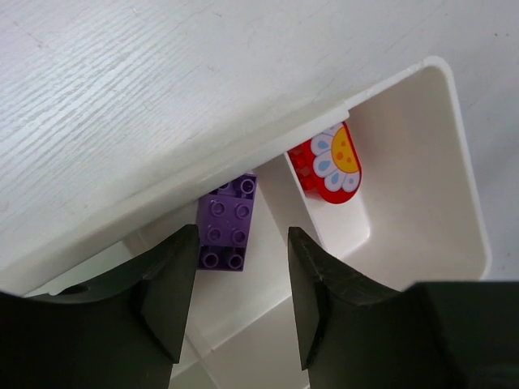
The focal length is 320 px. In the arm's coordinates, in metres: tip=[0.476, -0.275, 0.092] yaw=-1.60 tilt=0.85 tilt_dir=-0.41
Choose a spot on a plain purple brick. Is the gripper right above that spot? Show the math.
Plain purple brick: at (224, 215)
Going straight down, the gripper lands at: (214, 217)
Error right in the image ≈ 0.006 m
Error up in the image ≈ 0.000 m
Image right, in the arm's axes = (cos(yaw), sin(yaw)) = (cos(-1.60), sin(-1.60)) = (-0.029, -1.000)
Image up, in the arm's axes = (-sin(yaw), cos(yaw)) = (1.000, -0.029)
Move = error right * image right + error up * image up = 0.006 * (-0.029, -1.000) + 0.000 * (1.000, -0.029) = (0.000, -0.006) m
Target = tip + move = (0.476, -0.275) + (0.000, -0.006) = (0.476, -0.281) m
Length of the move = sqrt(0.000^2 + (-0.006)^2) = 0.006 m
Lined up (within 0.02 m)? 0.006 < 0.02, so yes
